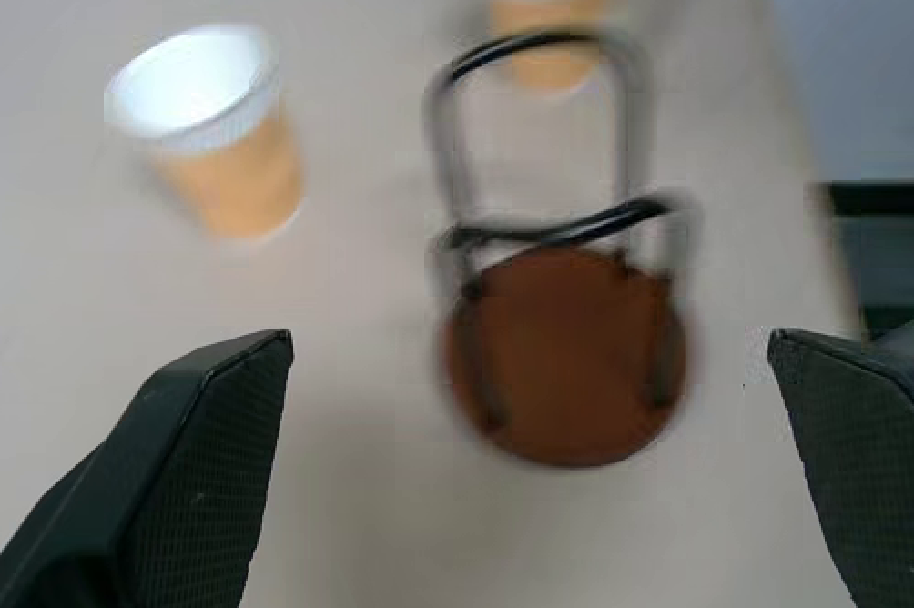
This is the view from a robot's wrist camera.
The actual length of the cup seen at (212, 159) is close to 99 mm.
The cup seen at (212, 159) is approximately 66 mm in width.
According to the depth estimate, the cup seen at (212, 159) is 315 mm from the camera.
